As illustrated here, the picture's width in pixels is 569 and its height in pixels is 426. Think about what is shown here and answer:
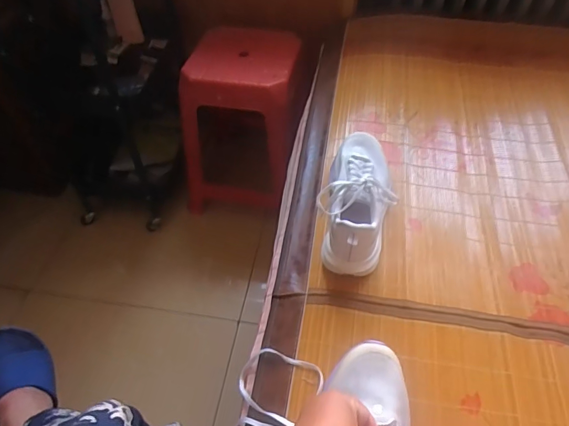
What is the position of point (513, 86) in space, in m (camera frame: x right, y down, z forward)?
(0.519, -0.286, 0.950)

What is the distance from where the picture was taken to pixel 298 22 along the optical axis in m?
1.46

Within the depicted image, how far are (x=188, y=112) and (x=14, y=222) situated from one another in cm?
72.9

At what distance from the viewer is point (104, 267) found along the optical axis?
4.332 ft

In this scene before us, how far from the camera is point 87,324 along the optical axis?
1.17 m

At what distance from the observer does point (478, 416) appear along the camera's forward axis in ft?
1.66

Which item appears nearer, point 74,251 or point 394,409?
point 394,409

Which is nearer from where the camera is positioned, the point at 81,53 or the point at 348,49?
the point at 348,49

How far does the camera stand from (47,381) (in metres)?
0.78

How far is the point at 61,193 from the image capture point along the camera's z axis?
144.6cm

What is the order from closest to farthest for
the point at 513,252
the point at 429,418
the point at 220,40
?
the point at 429,418
the point at 513,252
the point at 220,40

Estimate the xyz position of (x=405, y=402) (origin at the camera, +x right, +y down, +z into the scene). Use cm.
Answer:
(13.1, 20.6, 45.4)

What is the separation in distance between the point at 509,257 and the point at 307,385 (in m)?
0.39

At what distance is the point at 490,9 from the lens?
1.29m

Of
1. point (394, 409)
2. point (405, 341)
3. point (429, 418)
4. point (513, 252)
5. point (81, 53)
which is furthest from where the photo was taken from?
point (81, 53)

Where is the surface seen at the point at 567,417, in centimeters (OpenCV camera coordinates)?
(34.6, 25.0, 51.2)

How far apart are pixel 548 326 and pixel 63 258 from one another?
1.29 meters

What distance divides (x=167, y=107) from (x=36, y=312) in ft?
2.57

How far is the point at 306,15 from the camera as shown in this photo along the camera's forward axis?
1455mm

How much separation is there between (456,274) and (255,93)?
0.69 m

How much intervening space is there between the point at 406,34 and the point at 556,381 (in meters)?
0.89

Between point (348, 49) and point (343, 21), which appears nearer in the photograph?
point (348, 49)

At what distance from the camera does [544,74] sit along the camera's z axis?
1000 mm
